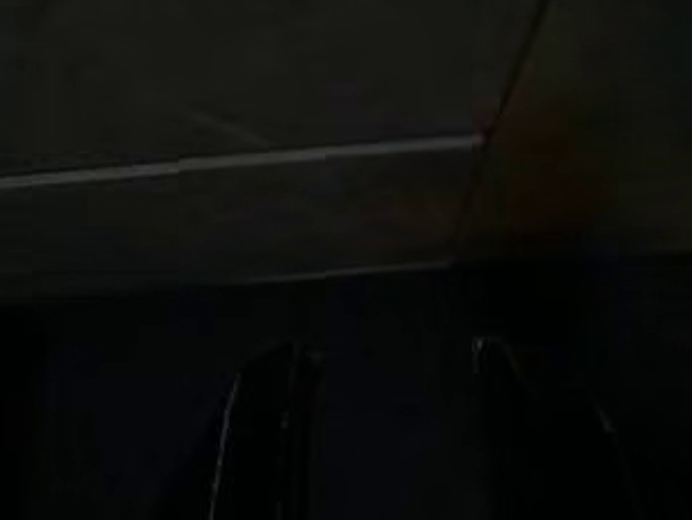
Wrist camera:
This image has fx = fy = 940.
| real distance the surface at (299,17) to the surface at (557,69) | 3 inches |
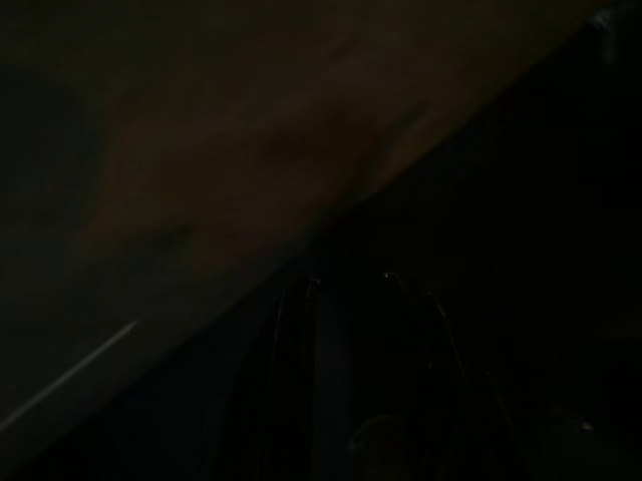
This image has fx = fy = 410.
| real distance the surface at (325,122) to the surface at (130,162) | 5 inches |
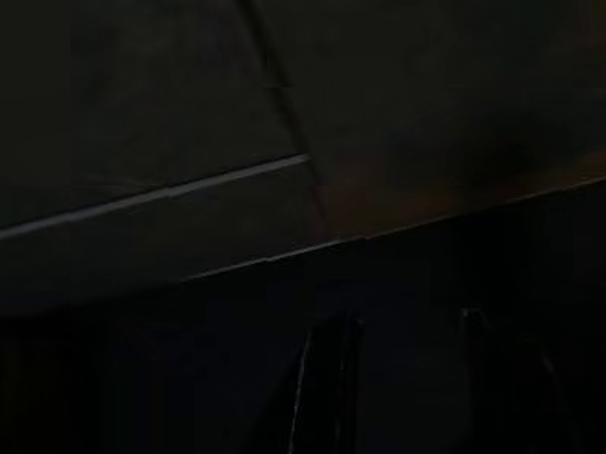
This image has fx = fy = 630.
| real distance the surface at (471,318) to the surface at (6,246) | 14 inches |
